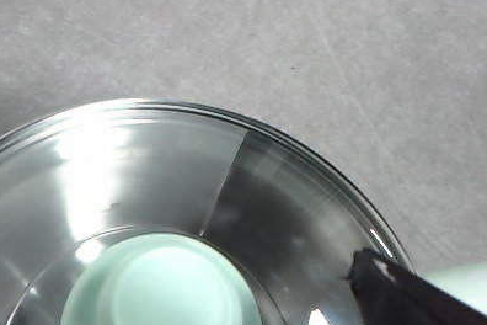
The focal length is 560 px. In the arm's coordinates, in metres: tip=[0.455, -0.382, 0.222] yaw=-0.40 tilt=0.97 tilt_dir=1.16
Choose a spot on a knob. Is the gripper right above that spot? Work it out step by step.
Knob: pixel (164, 312)
Where the gripper would land: (166, 269)
Offset right in the picture ≈ -0.001 m
Offset up in the picture ≈ -0.010 m
Picture right, in the arm's axes = (cos(yaw), sin(yaw)) = (cos(-0.40), sin(-0.40)) = (0.921, -0.389)
Picture up, in the arm's axes = (-sin(yaw), cos(yaw)) = (0.389, 0.921)
Move = offset right × picture right + offset up × picture up = -0.001 × (0.921, -0.389) + (-0.010) × (0.389, 0.921) = (-0.005, -0.009) m
Goal = tip + move = (0.455, -0.382) + (-0.005, -0.009) = (0.450, -0.391) m
Distance to move = √((-0.005)² + (-0.009)²) = 0.010 m
Lined up (within 0.02 m)? 0.010 < 0.02, so yes
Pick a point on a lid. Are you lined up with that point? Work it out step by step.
Lid: pixel (129, 209)
Where the gripper would land: (166, 269)
Offset right in the picture ≈ -0.013 m
Offset up in the picture ≈ 0.051 m
Picture right, in the arm's axes = (cos(yaw), sin(yaw)) = (cos(-0.40), sin(-0.40)) = (0.921, -0.389)
Picture up, in the arm's axes = (-sin(yaw), cos(yaw)) = (0.389, 0.921)
Move = offset right × picture right + offset up × picture up = -0.013 × (0.921, -0.389) + 0.051 × (0.389, 0.921) = (0.008, 0.052) m
Goal = tip + move = (0.455, -0.382) + (0.008, 0.052) = (0.463, -0.330) m
Distance to move = √(0.008² + 0.052²) = 0.053 m
Lined up (within 0.02 m)? 0.053 ≥ 0.02, so no
